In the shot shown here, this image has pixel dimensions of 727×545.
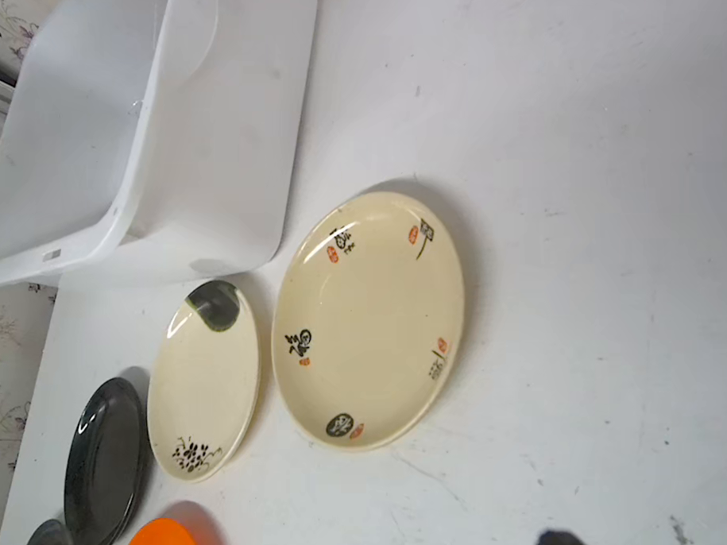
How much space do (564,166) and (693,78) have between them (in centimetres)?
6.4

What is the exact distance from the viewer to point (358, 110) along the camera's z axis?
410 mm

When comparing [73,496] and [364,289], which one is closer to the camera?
[364,289]

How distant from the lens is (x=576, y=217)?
0.926 feet

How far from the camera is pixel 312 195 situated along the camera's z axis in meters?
0.419

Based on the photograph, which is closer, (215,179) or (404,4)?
(215,179)

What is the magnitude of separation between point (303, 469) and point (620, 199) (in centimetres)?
23.7

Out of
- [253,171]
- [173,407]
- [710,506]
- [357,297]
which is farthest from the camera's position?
[173,407]

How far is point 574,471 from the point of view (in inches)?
9.94

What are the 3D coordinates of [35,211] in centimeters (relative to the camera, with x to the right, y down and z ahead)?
(-40.1, -6.9, 60.6)

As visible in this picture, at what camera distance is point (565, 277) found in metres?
0.278

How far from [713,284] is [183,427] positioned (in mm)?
377

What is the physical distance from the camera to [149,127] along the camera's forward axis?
0.999 ft

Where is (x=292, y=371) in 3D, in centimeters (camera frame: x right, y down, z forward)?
(-5.0, 6.4, 37.1)

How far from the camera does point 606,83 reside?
291mm

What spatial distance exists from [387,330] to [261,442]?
5.09 inches

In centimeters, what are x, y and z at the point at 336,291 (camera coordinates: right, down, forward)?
(-2.0, 1.2, 37.3)

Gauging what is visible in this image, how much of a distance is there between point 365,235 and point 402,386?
101mm

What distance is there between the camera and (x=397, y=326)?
333 millimetres

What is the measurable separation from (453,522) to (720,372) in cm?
13.4

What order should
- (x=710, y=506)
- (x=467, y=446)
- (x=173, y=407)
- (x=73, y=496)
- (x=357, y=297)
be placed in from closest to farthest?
(x=710, y=506), (x=467, y=446), (x=357, y=297), (x=173, y=407), (x=73, y=496)

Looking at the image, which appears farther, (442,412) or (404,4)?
(404,4)

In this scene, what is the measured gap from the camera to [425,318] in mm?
319
